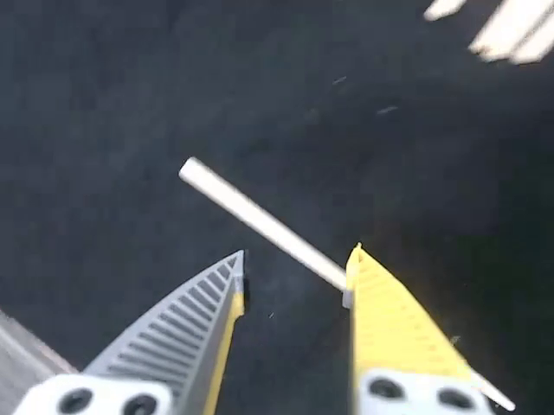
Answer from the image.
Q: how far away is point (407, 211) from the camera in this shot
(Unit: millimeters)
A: 177
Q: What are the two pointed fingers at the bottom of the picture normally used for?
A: Gripping and picking things up
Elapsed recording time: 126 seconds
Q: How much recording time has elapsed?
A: The elapsed recording time is 126 seconds.
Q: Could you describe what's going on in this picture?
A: A gripper with two pointed, ribbed fingers reaches over a dark surface where a thin, pale stick lies diagonally. One finger looks grey and the other mostly yellow, and both are attached to white mounts. More pale objects are partly visible in the top right corner.
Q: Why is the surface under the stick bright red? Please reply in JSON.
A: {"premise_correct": false, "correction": "The surface under the stick is not bright red; it is very dark, close to black."}
